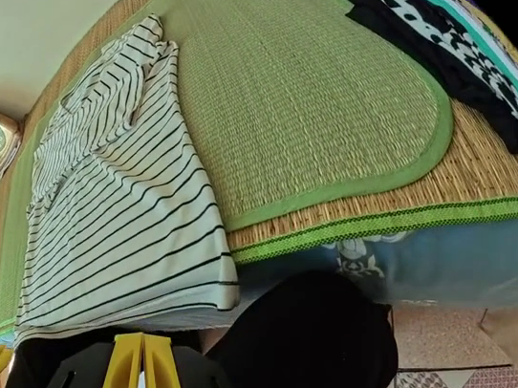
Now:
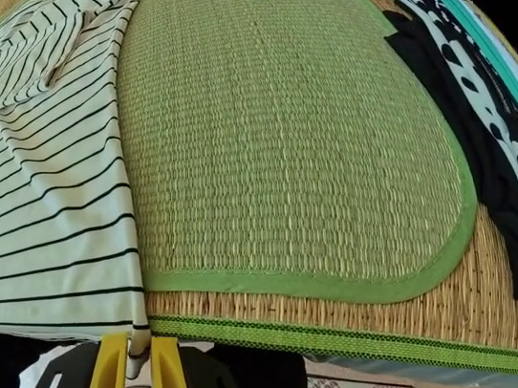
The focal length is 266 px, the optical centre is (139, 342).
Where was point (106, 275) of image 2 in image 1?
[196, 231]
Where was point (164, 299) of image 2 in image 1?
[241, 235]
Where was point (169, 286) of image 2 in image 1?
[243, 224]
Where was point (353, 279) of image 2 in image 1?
[370, 176]
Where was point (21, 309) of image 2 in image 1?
[131, 280]
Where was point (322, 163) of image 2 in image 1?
[327, 116]
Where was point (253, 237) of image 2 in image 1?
[294, 174]
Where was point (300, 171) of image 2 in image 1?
[314, 125]
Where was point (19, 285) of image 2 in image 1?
[128, 263]
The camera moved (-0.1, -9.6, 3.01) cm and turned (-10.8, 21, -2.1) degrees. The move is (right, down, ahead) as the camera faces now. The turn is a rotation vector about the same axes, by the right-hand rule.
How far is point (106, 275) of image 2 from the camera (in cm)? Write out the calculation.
Match in image 1: (196, 231)
Lens distortion: too large to triangulate
Depth by eye: about 17.5 cm
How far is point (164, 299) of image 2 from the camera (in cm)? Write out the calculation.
Match in image 1: (241, 235)
Lens distortion: too large to triangulate
Depth by eye: about 16.5 cm
